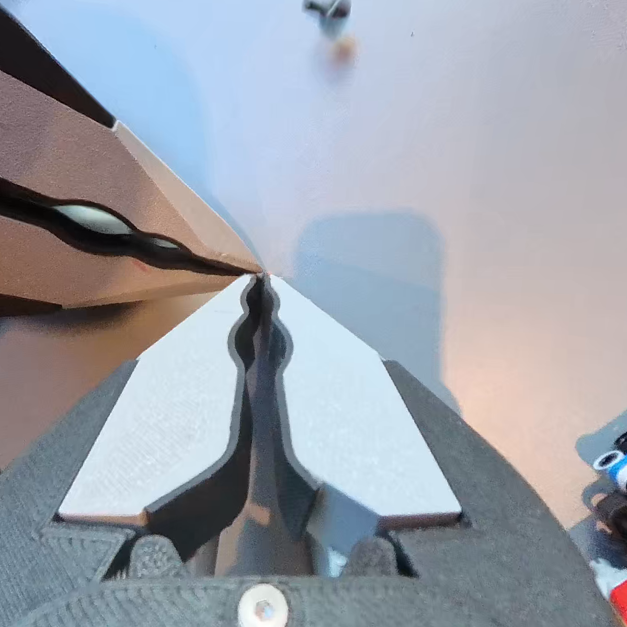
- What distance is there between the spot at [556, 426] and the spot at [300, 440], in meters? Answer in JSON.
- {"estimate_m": 0.090}
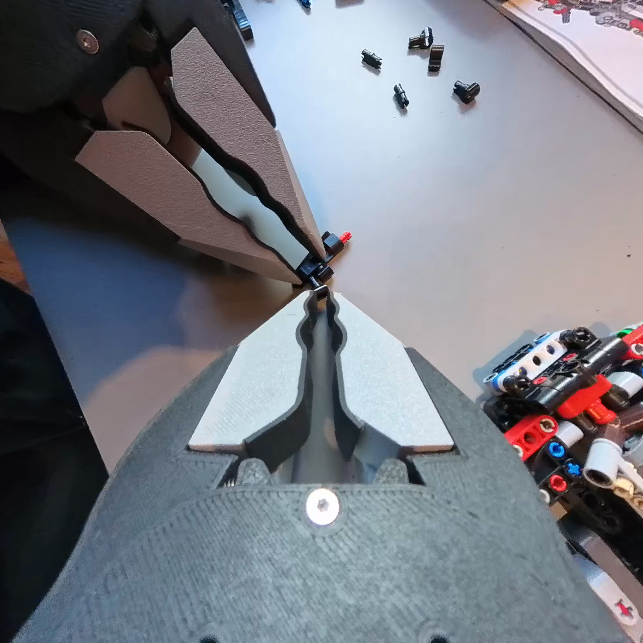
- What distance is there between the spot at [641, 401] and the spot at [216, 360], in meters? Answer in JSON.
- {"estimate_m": 0.162}
